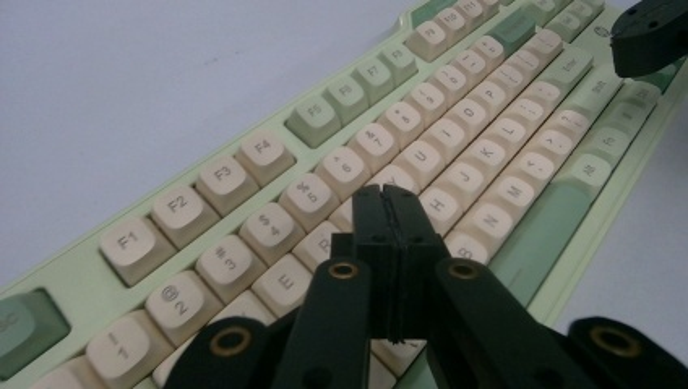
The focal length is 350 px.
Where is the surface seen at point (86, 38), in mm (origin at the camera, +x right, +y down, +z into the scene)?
(-168, -102, 227)

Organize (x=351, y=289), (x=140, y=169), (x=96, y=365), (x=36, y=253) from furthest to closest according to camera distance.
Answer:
(x=140, y=169), (x=36, y=253), (x=96, y=365), (x=351, y=289)

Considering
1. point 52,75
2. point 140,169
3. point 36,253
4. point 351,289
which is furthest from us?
point 52,75

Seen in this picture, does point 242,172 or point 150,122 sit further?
point 150,122

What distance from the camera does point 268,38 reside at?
0.237 meters

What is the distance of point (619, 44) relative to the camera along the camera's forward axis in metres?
0.138

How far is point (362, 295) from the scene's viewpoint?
63 millimetres

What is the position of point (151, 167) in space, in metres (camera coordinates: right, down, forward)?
(-0.096, -0.014, 0.176)

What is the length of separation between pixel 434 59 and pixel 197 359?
17.9 centimetres

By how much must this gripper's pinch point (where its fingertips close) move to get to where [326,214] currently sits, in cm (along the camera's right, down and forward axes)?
(-1.6, 0.0, 2.0)

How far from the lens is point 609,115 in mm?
173

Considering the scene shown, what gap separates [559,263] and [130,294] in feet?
0.501

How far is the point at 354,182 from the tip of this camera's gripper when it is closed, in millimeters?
29

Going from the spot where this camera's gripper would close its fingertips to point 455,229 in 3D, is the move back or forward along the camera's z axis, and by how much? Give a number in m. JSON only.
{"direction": "forward", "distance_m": 0.023}

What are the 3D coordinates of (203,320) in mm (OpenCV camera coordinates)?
(-44, 39, 110)

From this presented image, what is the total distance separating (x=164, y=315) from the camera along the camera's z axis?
106 millimetres

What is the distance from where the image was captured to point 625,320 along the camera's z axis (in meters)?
0.146

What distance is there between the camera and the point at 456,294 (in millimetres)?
63

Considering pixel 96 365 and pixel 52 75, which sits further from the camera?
pixel 52 75

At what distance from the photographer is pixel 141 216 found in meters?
0.123

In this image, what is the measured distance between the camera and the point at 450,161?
0.154 m

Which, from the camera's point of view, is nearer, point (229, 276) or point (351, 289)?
point (351, 289)

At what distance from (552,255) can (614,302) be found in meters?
0.048

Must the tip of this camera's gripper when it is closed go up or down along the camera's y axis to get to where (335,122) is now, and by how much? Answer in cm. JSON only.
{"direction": "up", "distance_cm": 3.9}

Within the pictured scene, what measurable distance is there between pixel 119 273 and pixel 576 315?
175 millimetres

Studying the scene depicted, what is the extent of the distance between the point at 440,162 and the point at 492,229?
0.035m

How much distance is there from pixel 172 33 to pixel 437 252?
0.793 ft
